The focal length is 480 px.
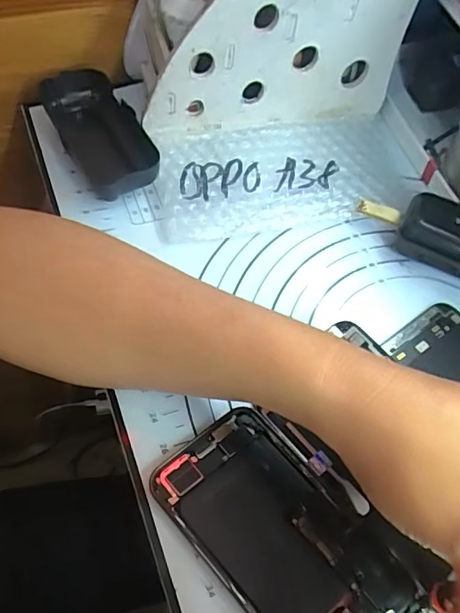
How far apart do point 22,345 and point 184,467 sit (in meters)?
0.111

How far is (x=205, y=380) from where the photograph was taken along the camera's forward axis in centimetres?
21.9

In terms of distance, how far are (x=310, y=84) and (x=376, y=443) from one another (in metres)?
0.285

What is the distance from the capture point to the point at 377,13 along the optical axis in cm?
35.2

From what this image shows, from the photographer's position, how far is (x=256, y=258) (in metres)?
0.340

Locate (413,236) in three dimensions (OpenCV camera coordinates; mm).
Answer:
(117, -40, 338)

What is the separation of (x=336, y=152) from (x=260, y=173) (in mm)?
61

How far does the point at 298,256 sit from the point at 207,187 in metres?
0.079

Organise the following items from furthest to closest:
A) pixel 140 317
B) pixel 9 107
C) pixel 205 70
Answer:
pixel 9 107 → pixel 205 70 → pixel 140 317

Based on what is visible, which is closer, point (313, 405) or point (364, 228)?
point (313, 405)

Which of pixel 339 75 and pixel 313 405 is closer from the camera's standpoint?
pixel 313 405

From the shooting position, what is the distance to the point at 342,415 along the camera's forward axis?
0.185m

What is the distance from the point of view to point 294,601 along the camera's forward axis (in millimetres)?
220

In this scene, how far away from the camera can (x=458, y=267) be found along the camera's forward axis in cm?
33.5

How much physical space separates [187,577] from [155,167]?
0.845 feet

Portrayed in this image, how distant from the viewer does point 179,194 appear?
347 mm

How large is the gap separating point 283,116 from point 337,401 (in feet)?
0.867

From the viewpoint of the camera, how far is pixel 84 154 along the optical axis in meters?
0.408

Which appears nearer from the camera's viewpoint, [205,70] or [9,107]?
[205,70]

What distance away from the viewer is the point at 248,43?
0.337 meters

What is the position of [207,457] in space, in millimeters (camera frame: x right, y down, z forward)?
(-13, 86, 256)

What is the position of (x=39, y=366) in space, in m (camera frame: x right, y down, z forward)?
(-0.108, 0.036, 0.261)

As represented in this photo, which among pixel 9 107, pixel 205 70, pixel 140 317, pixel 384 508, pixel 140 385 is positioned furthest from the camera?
pixel 9 107
